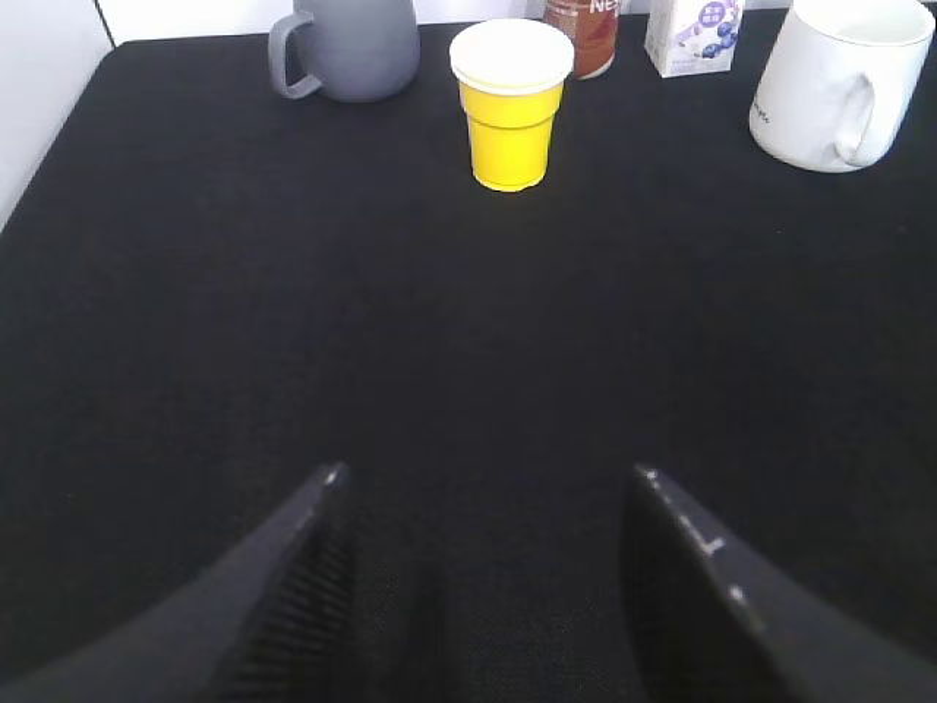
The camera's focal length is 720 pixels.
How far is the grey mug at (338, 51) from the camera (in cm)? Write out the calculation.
True size ≈ 11.0 cm
Opposite edges: (268, 51), (419, 51)
Size in pixels = 419 - 268 = 151 px
Distance = focal length * true size / size in pixels = 720 * 11.0 / 151 = 52.5 cm
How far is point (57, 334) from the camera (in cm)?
38.3
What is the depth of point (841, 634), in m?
0.07
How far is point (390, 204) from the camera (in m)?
0.45
